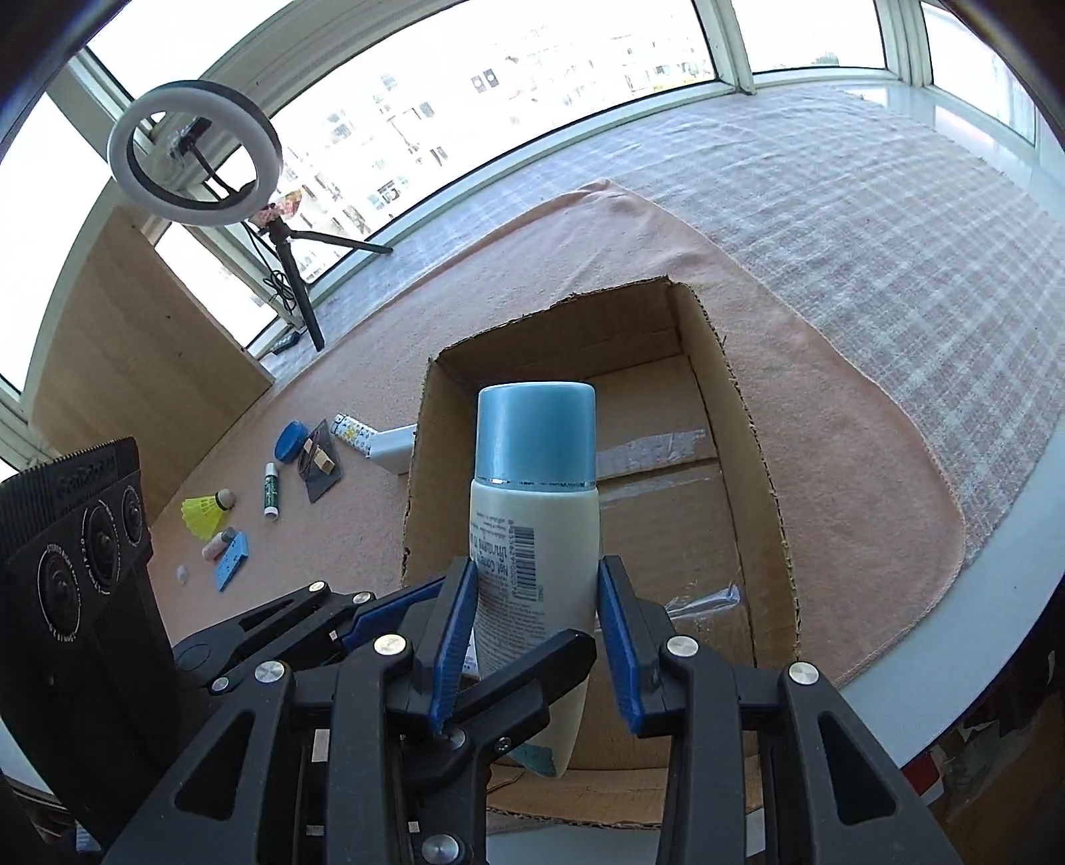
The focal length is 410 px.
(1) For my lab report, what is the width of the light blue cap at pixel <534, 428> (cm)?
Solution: 3.5 centimeters
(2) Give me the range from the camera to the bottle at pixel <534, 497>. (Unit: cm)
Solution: 10.8 centimeters
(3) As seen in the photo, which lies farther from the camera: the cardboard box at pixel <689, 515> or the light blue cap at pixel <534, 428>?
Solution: the cardboard box
